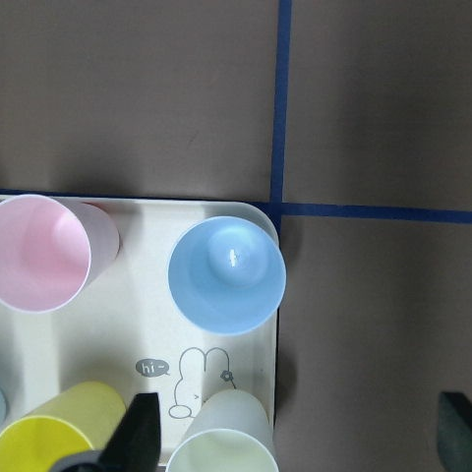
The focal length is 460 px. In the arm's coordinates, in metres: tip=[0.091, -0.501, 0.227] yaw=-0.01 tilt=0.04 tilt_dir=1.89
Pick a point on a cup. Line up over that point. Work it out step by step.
Cup: pixel (43, 248)
Where the gripper would land: (288, 287)
Gap right in the image ≈ -0.188 m
Gap up in the image ≈ 0.039 m
Image right, in the arm's axes = (cos(yaw), sin(yaw)) = (cos(-0.01), sin(-0.01)) = (1.000, -0.010)
Image up, in the arm's axes = (-sin(yaw), cos(yaw)) = (0.010, 1.000)
Move = gap right × image right + gap up × image up = -0.188 × (1.000, -0.010) + 0.039 × (0.010, 1.000) = (-0.188, 0.041) m
Goal = tip + move = (0.091, -0.501) + (-0.188, 0.041) = (-0.097, -0.460) m
Length of the move = √((-0.188)² + 0.041²) = 0.192 m
Lined up before moving (within 0.02 m)? 0.192 ≥ 0.02, so no
